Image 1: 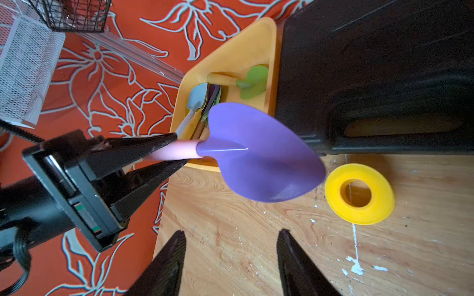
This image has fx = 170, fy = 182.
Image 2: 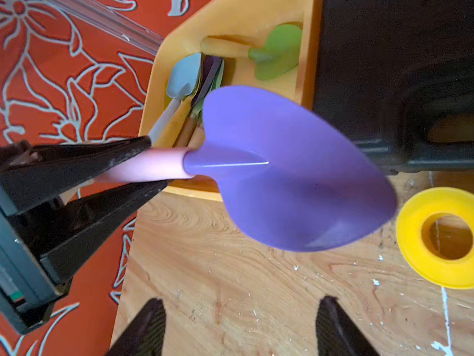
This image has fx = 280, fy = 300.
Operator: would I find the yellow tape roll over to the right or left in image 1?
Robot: right
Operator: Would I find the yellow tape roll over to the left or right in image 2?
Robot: right
